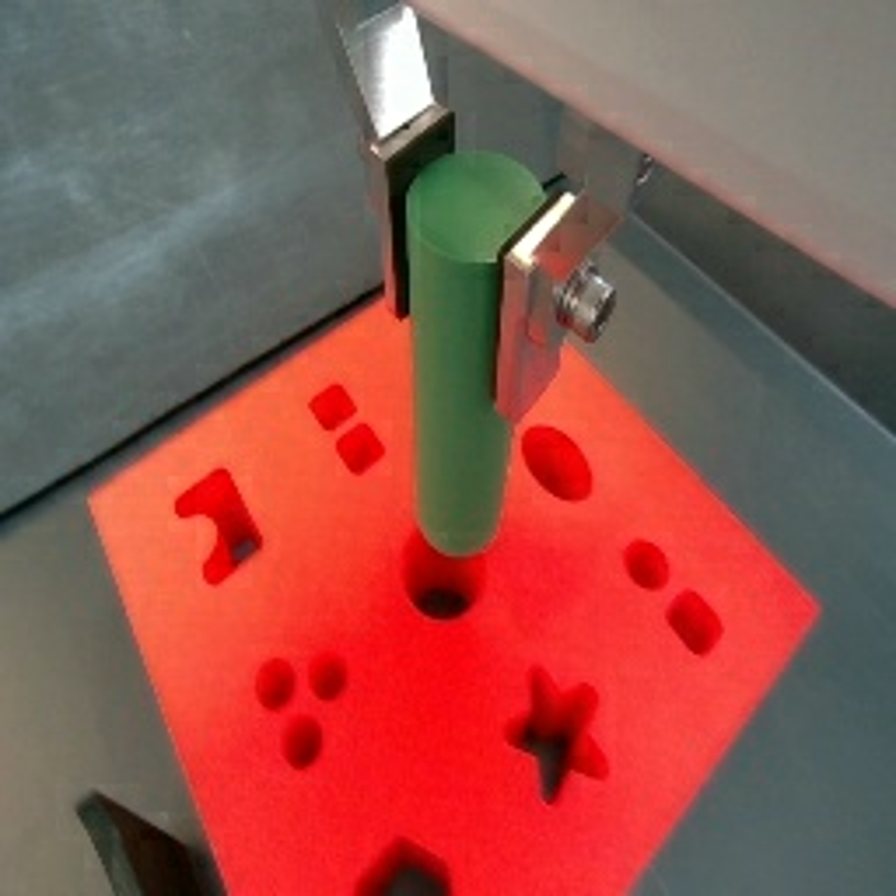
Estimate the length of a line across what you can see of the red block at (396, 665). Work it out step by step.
Actual span ≈ 22.4 cm
Opposite edges: (198, 801), (684, 470)
Span in the image = √((684 - 198)² + (801 - 470)²) = 588 px
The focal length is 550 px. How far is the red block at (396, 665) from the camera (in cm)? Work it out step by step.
Distance from the camera = focal length × actual span / span in the image = 550 × 22.4 / 588 = 21.0 cm
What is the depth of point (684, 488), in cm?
24.9
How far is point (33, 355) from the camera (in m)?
0.294
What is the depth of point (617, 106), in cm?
7.4
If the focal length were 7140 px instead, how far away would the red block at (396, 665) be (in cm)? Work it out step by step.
Distance from the camera = focal length × actual span / span in the image = 7140 × 22.4 / 588 = 272.0 cm
